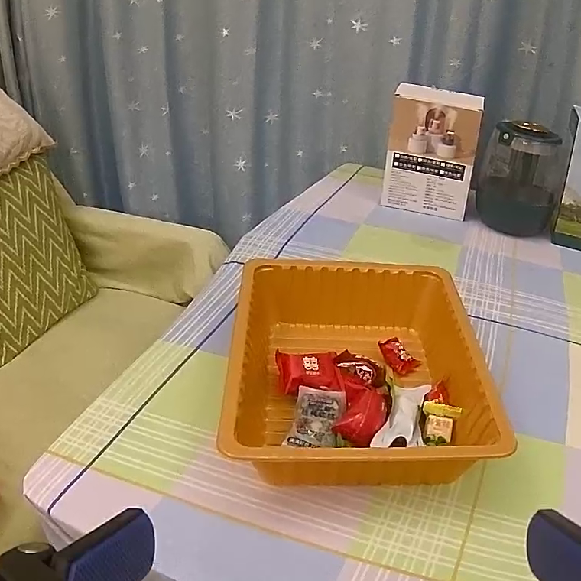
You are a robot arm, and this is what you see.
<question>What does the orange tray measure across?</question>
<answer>approx. 8.5 inches</answer>
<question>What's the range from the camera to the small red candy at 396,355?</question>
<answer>approx. 21.8 inches</answer>
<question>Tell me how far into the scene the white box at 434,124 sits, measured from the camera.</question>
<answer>approx. 30.6 inches</answer>
